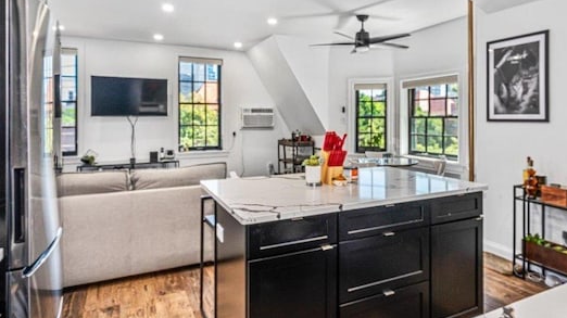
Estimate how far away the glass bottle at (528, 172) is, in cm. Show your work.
Edge pixels: (529, 156), (526, 185)
Physical span ≈ 26.1 cm
Span in the image = √((529 − 526)² + (185 − 156)²) = 29 px
Focal length ≈ 370 px
Distance = focal length × physical span ÷ span in the image = 370 × 26.1 ÷ 29 = 333.0 cm
